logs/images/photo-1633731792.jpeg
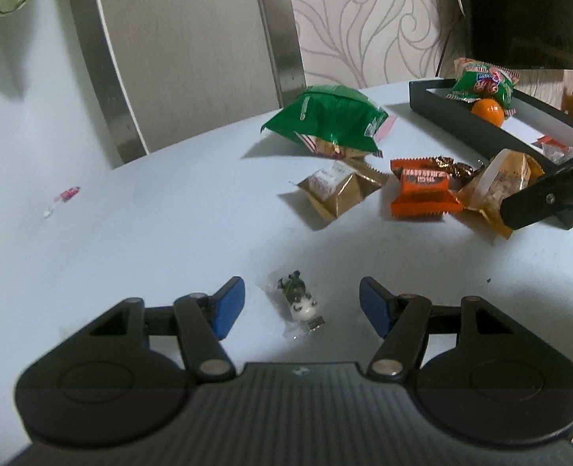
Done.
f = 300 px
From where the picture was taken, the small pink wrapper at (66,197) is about 380 mm away.
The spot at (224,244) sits 231 mm from the camera.
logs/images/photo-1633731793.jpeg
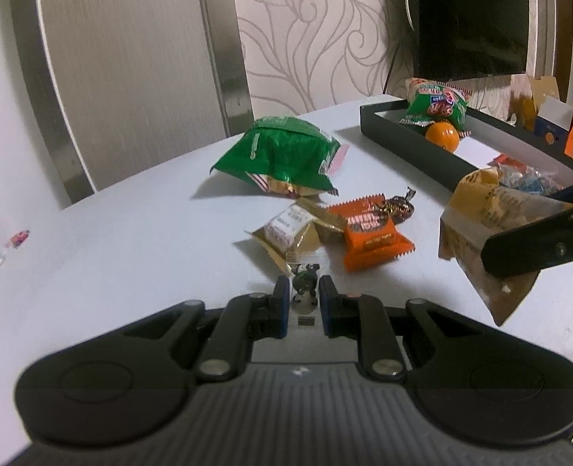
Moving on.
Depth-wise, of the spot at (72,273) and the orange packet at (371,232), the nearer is the orange packet at (371,232).
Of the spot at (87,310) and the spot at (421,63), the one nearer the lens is the spot at (87,310).
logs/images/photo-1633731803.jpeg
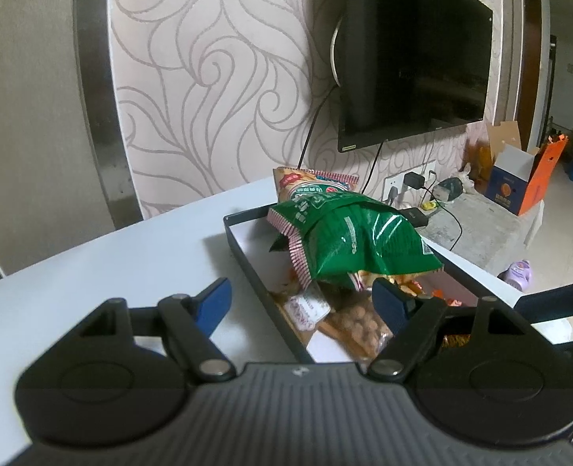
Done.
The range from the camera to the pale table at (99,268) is 326 mm.
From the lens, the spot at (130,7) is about 333 mm away.
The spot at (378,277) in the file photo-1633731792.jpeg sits 179 mm from the camera.
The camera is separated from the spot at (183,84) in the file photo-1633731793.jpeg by 437 mm.
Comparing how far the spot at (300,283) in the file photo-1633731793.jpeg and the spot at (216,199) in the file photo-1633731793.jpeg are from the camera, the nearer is the spot at (300,283) in the file photo-1633731793.jpeg.
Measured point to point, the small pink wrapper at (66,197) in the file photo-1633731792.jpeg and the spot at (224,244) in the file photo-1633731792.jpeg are 352 mm apart.
